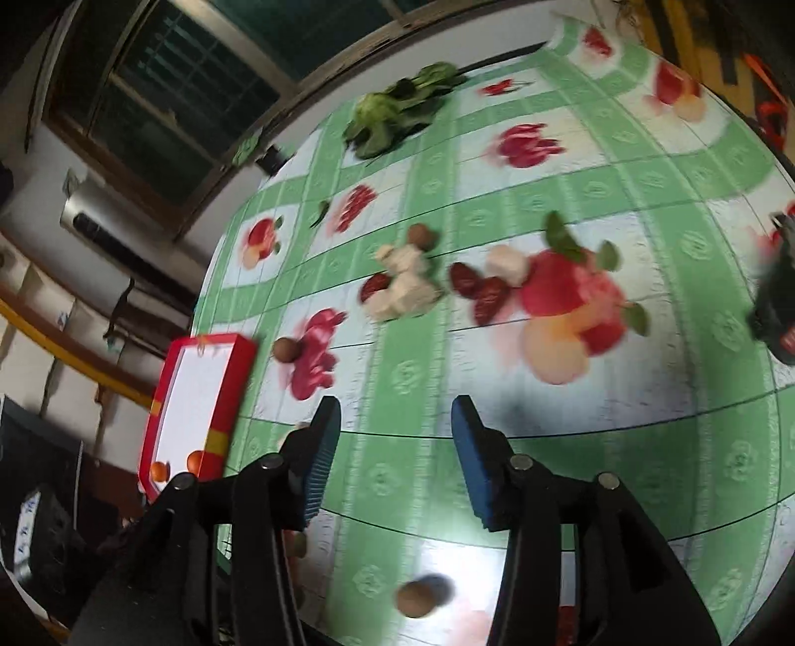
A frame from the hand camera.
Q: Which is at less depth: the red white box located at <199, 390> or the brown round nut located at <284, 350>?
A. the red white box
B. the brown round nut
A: B
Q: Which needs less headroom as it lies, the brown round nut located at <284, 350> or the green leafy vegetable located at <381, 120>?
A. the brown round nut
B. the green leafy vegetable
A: A
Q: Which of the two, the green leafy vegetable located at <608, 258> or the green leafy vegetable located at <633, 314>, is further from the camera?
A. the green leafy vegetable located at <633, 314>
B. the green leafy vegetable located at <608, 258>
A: B
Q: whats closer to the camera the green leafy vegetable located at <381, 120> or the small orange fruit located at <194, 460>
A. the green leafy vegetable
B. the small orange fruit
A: B
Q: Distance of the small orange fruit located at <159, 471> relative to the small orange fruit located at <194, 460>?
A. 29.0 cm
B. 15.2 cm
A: B
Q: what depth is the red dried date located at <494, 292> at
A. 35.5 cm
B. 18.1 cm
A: B
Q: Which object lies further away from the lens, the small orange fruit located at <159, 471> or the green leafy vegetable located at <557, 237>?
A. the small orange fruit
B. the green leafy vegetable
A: A
